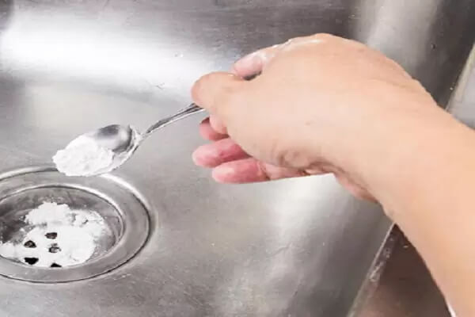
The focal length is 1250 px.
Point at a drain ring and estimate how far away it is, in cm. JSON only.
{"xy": [39, 183], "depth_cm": 73.5}
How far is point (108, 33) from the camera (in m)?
0.82
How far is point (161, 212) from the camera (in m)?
0.71
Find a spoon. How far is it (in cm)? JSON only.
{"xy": [129, 137], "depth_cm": 74.4}
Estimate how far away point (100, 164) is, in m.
0.72
